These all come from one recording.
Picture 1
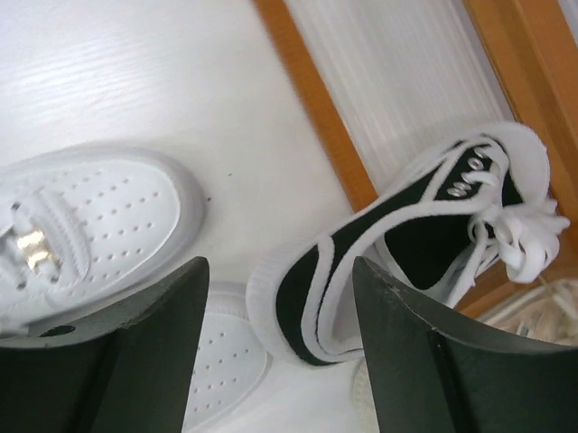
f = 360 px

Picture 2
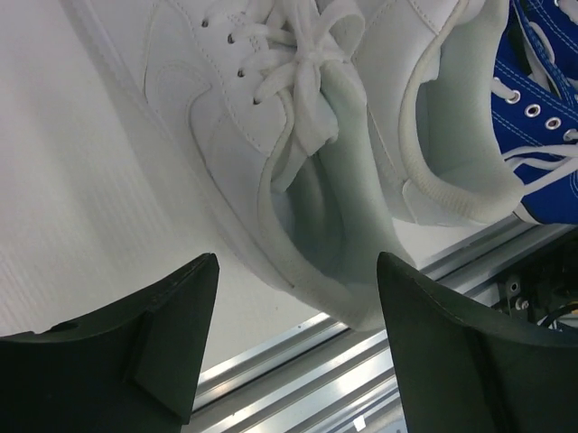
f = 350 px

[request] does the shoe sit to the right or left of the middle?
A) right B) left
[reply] A)
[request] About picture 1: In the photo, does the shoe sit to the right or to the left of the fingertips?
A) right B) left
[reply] A)
